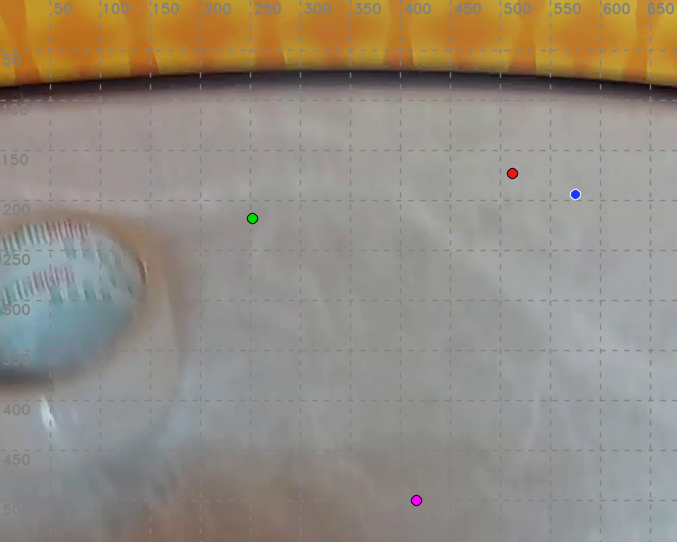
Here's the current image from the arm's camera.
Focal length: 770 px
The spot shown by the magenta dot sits 25 centimeters from the camera.
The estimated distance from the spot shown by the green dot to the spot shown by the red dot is 13 centimeters.
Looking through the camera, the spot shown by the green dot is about 34 centimeters away.
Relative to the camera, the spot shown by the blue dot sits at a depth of 36 centimeters.
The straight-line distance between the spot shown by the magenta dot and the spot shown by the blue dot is 18 centimeters.
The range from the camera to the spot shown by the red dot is 37 centimeters.
